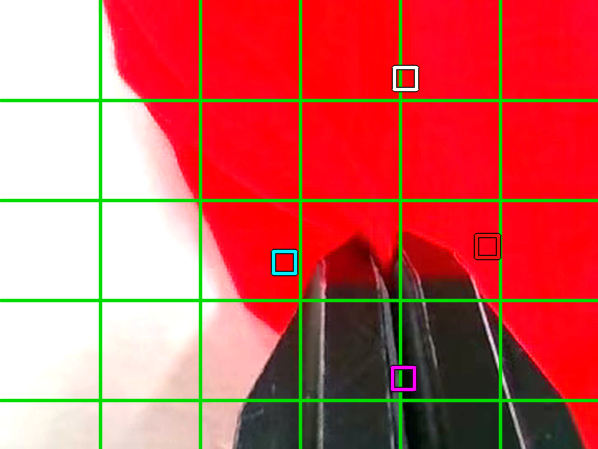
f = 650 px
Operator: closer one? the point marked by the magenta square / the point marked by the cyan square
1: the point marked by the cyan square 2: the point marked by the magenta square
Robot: 2: the point marked by the magenta square
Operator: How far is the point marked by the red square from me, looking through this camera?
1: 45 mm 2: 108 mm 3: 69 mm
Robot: 2: 108 mm
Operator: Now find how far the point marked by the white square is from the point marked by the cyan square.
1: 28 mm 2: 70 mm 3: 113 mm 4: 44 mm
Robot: 4: 44 mm
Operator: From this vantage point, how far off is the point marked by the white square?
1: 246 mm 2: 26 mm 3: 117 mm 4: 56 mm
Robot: 3: 117 mm
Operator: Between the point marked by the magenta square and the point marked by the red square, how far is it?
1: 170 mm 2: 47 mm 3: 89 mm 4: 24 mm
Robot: 2: 47 mm
